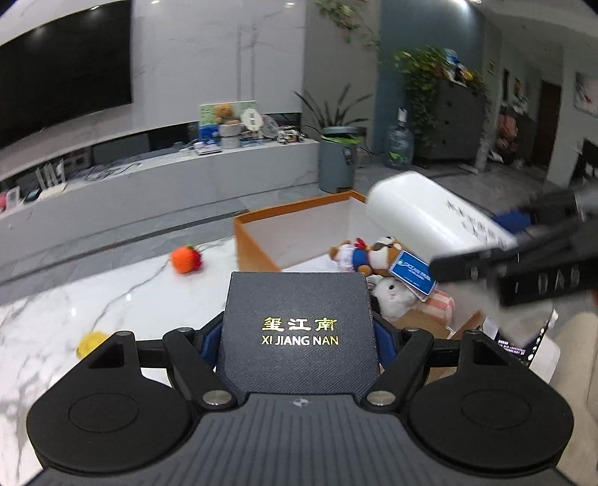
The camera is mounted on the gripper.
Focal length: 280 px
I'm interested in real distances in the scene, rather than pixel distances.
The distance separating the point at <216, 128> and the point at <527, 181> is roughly 3995 millimetres.
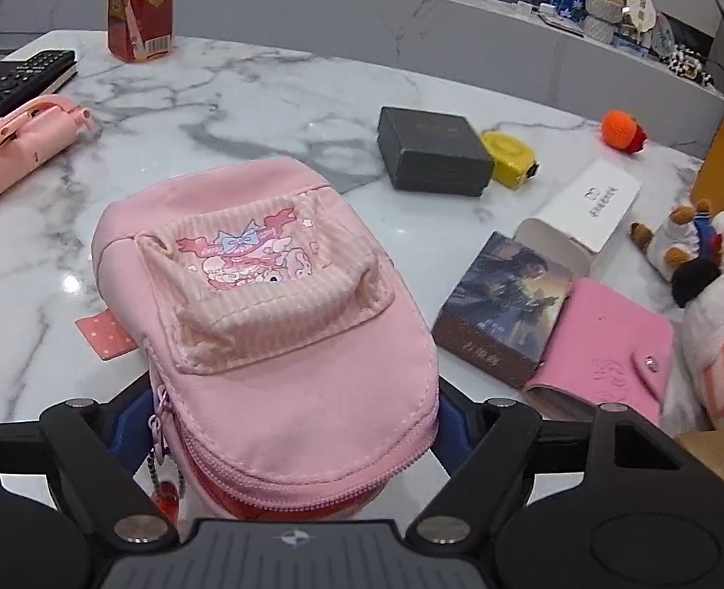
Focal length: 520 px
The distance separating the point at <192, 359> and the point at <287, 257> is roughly 40 millimetres.
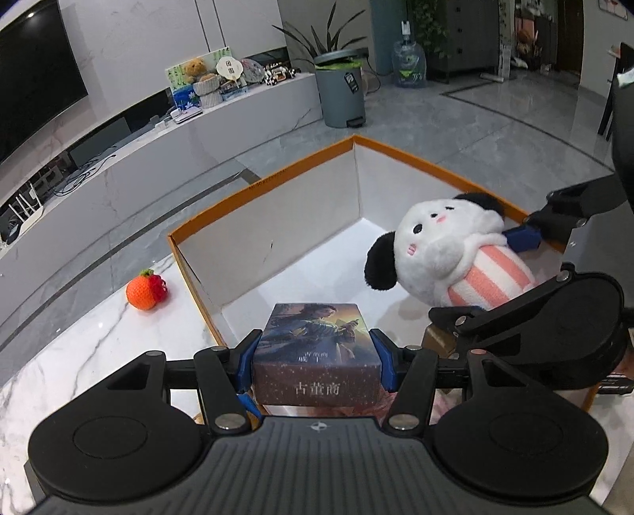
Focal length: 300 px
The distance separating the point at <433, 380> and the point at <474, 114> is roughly 2043 millimetres.
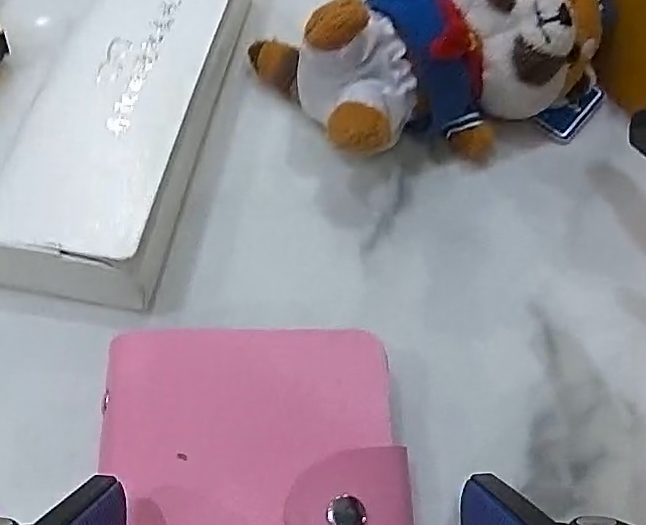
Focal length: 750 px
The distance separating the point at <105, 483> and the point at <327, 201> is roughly 135 millimetres.
